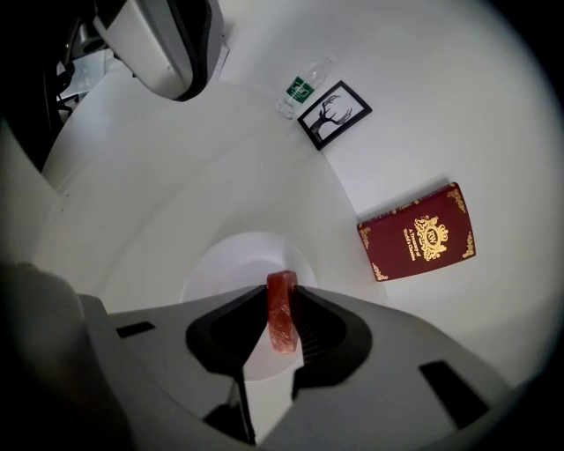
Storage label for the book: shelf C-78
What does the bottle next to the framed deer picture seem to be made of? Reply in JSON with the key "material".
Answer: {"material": "plastic"}
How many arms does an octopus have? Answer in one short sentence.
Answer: An octopus has eight arms.
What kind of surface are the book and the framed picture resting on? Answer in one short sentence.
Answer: They are resting on a plain white surface.
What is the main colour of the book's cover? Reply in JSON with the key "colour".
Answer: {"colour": "dark red"}
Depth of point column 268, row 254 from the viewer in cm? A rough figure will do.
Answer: 14 cm
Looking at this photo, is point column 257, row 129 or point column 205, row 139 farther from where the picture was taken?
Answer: point column 257, row 129
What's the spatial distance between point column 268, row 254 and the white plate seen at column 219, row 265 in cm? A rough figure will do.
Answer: 5 cm
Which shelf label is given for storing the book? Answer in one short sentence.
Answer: The book should go on shelf C-78.
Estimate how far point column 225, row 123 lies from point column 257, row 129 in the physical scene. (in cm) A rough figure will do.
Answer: 7 cm
